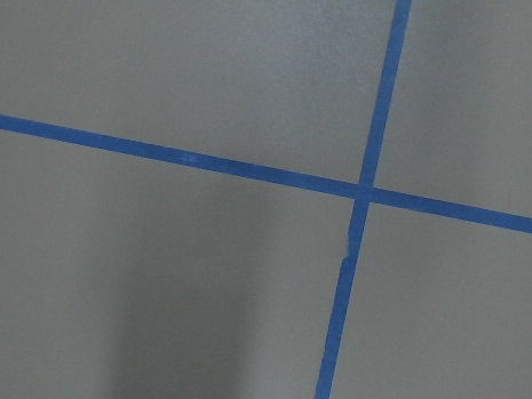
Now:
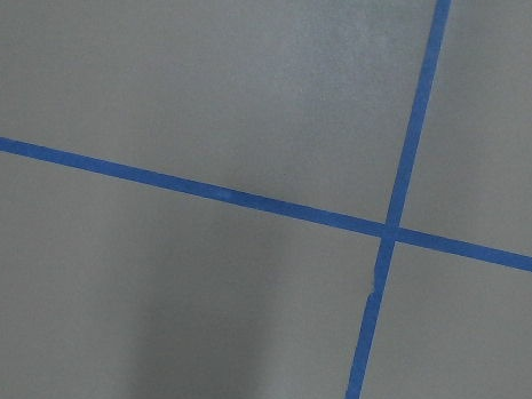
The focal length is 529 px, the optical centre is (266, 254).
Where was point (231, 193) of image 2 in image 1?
[196, 157]
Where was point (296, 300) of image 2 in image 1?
[268, 267]
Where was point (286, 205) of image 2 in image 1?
[254, 168]
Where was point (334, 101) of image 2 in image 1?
[302, 56]
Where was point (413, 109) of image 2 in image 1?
[385, 62]
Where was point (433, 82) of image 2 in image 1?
[405, 33]
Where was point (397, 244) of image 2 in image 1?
[371, 205]
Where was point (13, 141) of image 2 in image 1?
out of view
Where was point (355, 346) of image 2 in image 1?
[330, 314]
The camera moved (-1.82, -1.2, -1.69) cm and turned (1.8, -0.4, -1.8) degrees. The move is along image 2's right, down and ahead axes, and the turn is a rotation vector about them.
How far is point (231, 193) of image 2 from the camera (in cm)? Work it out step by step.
In image 1: (196, 157)
Lens distortion: small
With the camera's turn undone = (196, 157) rotated by (-1.8, 0.4, 1.8) degrees = (203, 172)
Disparity in x = 203 - 231 = -28 px
Pixels from centre = 203 - 266 = -63 px
Depth = (focal length × move right - pixels from centre × move ahead) / disparity = (529 × (-1.82) - (-63) × (-1.69)) / (-28) = (-962.78 - 106.47) / (-28) = -1069.25 / (-28) = 38.2 cm
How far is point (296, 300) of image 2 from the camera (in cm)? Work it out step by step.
In image 1: (268, 267)
Lens distortion: small
With the camera's turn undone = (268, 267) rotated by (-1.8, 0.4, 1.8) degrees = (271, 284)
Disparity in x = 271 - 296 = -25 px
Pixels from centre = 271 - 266 = 5 px
Depth = (focal length × move right - pixels from centre × move ahead) / disparity = (529 × (-1.82) - 5 × (-1.69)) / (-25) = (-962.78 - (-8.45)) / (-25) = -954.33 / (-25) = 38.2 cm
